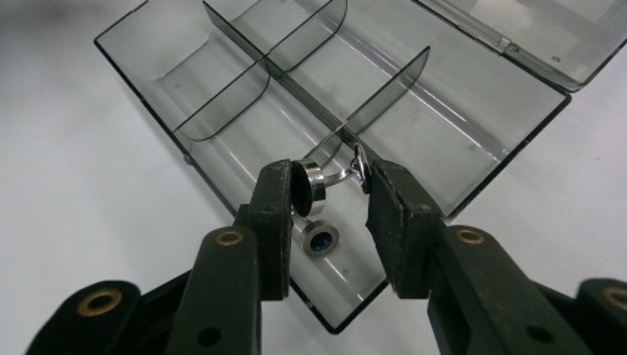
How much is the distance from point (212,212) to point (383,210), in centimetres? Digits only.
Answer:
11.4
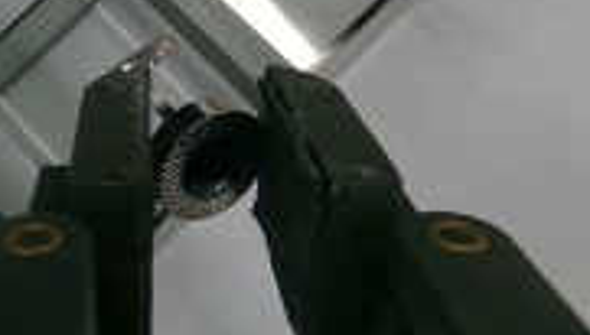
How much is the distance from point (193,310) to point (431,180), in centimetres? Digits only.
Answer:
6.9
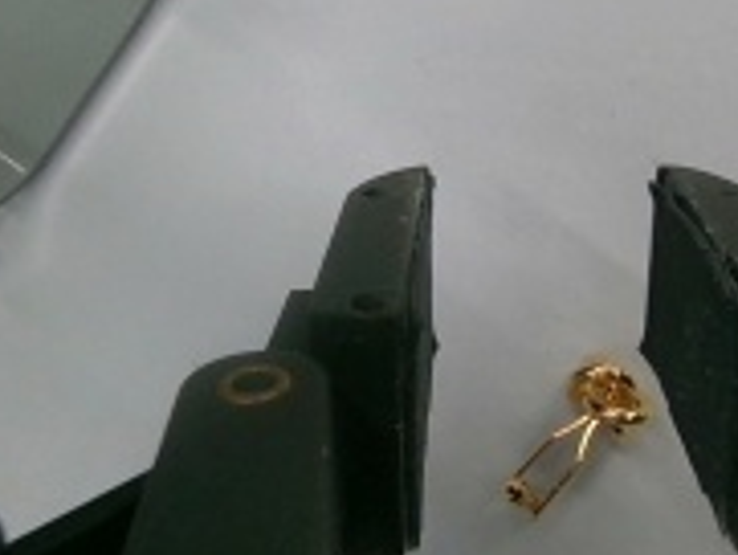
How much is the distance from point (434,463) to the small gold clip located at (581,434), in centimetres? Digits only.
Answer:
2.3
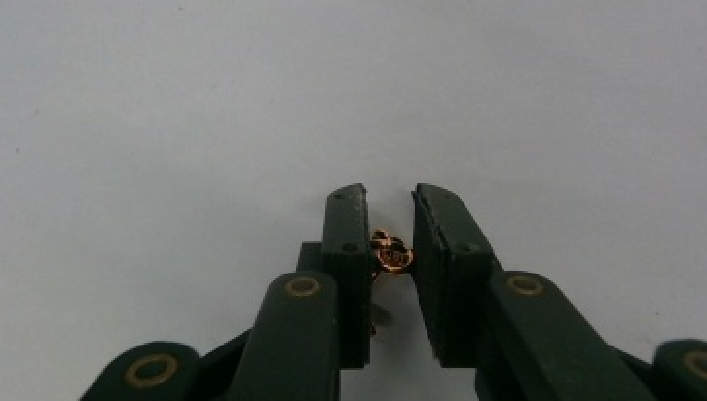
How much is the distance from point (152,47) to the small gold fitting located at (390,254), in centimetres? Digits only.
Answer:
9.0
